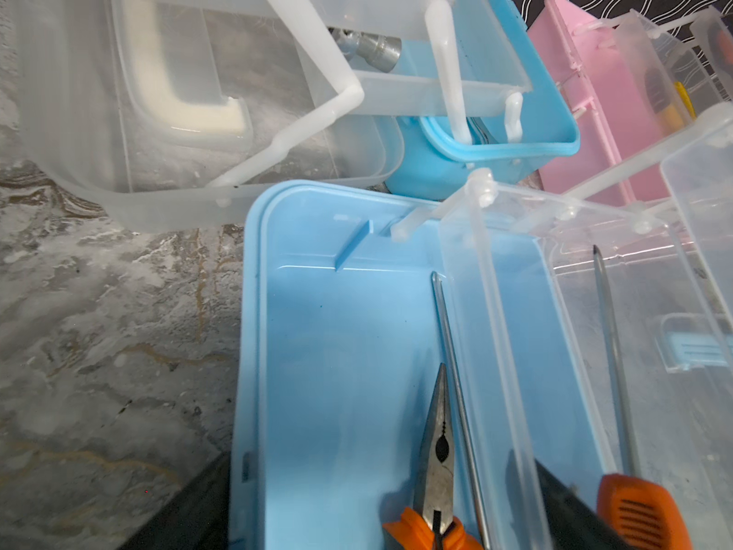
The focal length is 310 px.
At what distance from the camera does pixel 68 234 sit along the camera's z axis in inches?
5.90

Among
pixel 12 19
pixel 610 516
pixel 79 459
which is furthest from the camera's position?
pixel 12 19

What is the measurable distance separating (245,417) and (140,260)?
114 millimetres

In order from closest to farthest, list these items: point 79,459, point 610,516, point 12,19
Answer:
point 610,516
point 79,459
point 12,19

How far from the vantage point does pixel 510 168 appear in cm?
21.3

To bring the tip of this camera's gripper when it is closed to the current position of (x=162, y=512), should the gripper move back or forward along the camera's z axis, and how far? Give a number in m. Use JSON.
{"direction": "back", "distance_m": 0.027}

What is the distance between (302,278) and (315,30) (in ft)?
0.389

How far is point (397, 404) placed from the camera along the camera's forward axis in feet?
0.603

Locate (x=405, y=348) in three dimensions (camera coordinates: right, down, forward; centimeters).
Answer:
(2.5, 4.3, 19.5)

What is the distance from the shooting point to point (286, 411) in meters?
0.161

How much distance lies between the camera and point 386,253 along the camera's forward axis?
7.61 inches

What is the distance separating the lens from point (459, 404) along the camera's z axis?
190 mm

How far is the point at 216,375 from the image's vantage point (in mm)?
157

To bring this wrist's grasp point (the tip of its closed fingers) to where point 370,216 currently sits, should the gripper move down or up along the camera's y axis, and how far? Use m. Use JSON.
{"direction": "up", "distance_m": 0.074}

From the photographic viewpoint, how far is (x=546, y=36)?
1.069 feet

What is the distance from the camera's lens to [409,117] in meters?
0.171

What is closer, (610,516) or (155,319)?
(610,516)

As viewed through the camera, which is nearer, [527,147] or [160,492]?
[160,492]

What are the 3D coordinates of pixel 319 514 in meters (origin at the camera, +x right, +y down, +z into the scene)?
(-0.022, 0.108, 0.154)

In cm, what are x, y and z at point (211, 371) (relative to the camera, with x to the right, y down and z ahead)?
(-7.6, 4.4, 15.6)

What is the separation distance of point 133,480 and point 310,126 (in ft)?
0.514

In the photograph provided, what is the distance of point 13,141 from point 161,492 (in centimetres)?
17.0

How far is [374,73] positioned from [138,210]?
0.391 ft

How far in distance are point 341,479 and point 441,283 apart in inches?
4.91

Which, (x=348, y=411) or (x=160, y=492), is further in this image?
(x=348, y=411)

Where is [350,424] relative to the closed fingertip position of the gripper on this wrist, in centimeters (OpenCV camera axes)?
(-1.2, 2.9, 7.3)

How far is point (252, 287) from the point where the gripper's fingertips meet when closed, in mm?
59
